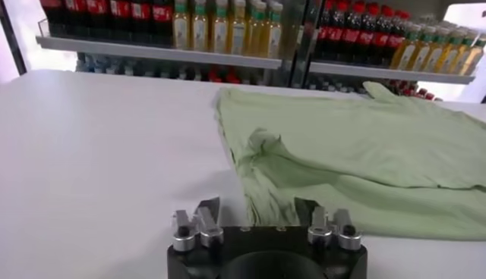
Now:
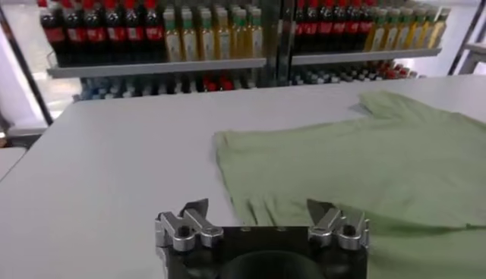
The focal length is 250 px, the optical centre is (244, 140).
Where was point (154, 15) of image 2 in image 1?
out of view
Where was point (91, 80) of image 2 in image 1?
[89, 58]
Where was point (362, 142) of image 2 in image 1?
[399, 173]
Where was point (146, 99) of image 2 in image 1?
[129, 80]
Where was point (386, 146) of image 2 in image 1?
[432, 183]
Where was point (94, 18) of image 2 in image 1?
out of view
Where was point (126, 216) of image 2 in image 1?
[33, 241]
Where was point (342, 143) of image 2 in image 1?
[371, 170]
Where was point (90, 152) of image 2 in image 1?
[28, 134]
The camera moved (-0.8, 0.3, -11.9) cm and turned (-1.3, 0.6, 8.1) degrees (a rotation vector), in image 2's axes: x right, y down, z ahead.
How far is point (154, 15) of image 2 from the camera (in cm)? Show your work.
Match in image 1: out of view, so can't triangulate
Depth ≈ 97.2 cm
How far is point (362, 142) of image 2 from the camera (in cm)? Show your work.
Match in image 1: (399, 173)
Lens distortion: small
With the camera's turn undone = (399, 173) rotated by (1.3, -0.6, -8.1) degrees = (398, 145)
Parallax in x = 398 − 362 = 36 px
Pixels from centre = 398 − 244 = 154 px
Depth = (focal length × move right − pixels from centre × move ahead) ÷ parallax = (250 × (-0.8) − 154 × (-11.9)) ÷ 36 = (-200 − (-1832.6)) ÷ 36 = 1632.6 ÷ 36 = 45.3 cm
